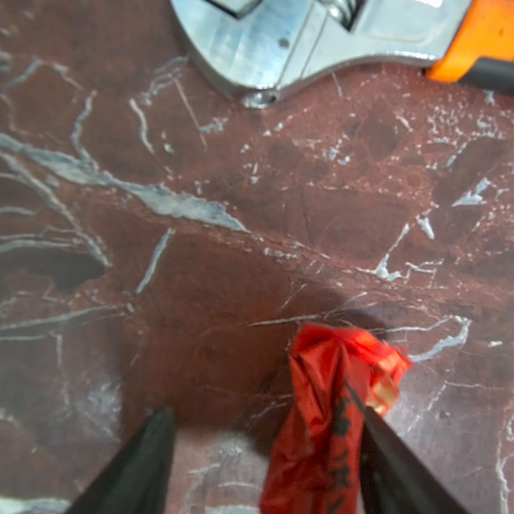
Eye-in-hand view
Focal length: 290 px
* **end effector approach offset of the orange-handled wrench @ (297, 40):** 0.033 meters
